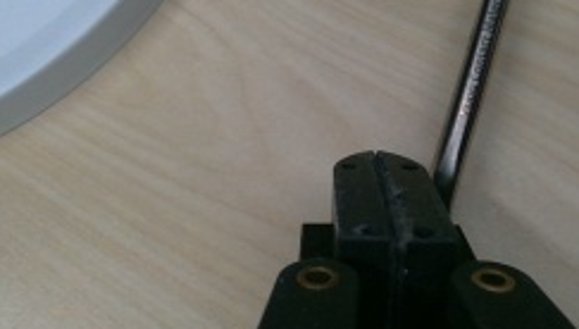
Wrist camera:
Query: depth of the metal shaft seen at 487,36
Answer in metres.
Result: Estimated at 0.124 metres.
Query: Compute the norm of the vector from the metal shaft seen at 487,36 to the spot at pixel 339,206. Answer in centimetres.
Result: Somewhere around 6.9 centimetres.
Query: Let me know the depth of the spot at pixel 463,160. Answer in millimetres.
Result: About 119 millimetres from the camera.
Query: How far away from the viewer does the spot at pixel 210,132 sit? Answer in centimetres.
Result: Roughly 13.2 centimetres.
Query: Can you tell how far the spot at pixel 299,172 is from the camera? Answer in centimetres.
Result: I'd say 12.6 centimetres.
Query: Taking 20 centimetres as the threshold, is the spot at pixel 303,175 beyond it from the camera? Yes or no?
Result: No.
